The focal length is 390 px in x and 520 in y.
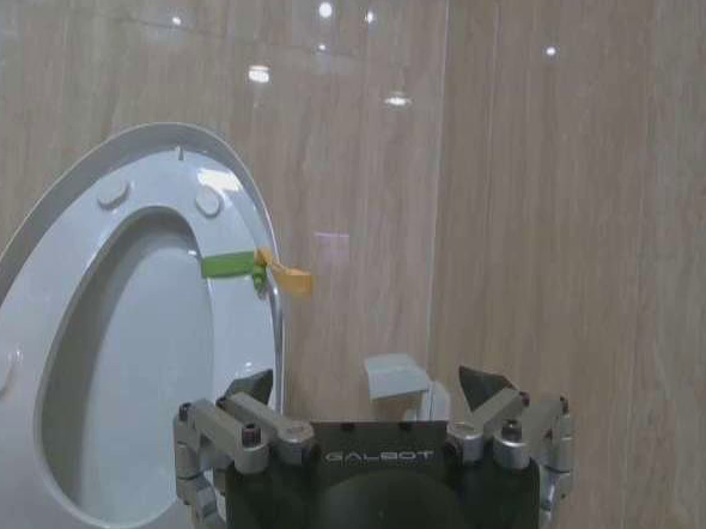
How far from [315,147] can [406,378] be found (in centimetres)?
40.5

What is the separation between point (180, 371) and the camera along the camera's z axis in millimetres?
544

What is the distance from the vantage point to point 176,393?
538 millimetres

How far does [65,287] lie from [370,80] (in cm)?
62.6

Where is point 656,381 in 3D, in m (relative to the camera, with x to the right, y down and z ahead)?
(0.237, 0.068, 0.301)

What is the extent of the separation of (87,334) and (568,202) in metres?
0.619

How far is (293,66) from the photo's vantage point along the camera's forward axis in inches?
32.82

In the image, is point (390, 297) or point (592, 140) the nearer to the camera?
point (592, 140)

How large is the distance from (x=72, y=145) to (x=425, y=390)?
2.569 ft

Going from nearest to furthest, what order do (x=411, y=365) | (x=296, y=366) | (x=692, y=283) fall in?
(x=692, y=283)
(x=411, y=365)
(x=296, y=366)

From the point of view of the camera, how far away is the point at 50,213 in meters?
0.538

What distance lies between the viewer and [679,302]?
28.7cm

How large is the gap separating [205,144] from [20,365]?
31.4 centimetres

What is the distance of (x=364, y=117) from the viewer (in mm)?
838

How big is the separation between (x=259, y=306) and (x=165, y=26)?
0.582 m

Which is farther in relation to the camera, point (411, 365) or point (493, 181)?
point (411, 365)

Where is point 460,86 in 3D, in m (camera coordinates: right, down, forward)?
(0.224, -0.279, 0.812)

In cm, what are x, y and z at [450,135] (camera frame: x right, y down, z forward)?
(21.1, -20.9, 84.1)

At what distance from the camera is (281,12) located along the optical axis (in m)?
0.837

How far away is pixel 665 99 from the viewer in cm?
31.3

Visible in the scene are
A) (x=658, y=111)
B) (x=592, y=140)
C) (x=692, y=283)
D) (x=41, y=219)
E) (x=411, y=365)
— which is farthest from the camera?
(x=411, y=365)

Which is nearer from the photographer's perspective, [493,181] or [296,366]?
[493,181]

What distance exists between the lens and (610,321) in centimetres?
35.2
